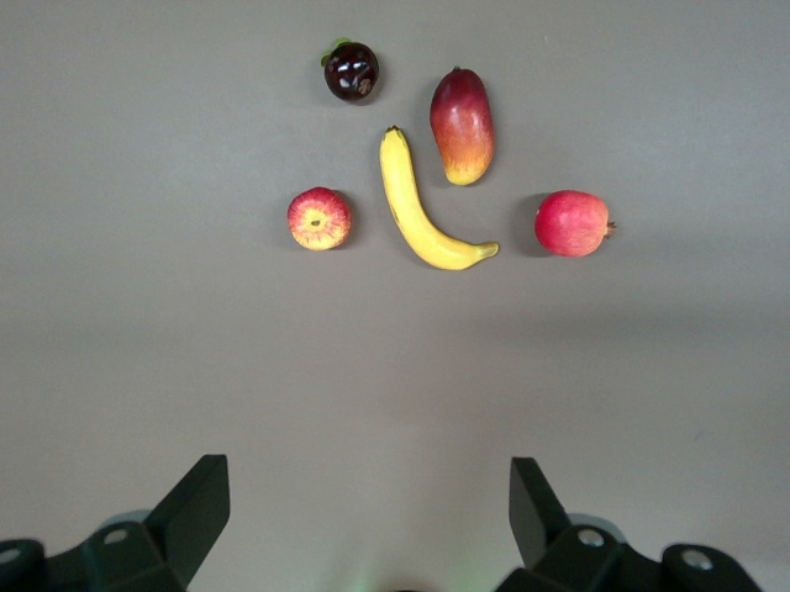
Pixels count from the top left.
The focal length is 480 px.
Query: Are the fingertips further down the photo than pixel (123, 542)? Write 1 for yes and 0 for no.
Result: 0
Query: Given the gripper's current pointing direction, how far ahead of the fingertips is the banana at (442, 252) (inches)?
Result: 16.1 in
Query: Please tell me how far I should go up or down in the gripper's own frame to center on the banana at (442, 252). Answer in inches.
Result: up: 3.3 in
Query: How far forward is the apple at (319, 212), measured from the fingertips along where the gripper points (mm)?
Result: 384 mm
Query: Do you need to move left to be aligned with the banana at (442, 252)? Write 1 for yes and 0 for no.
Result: 0
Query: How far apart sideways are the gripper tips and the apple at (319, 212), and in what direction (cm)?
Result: left: 8.0 cm
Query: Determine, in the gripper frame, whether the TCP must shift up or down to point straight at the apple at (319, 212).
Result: up
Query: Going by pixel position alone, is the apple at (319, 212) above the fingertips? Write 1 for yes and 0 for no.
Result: 1
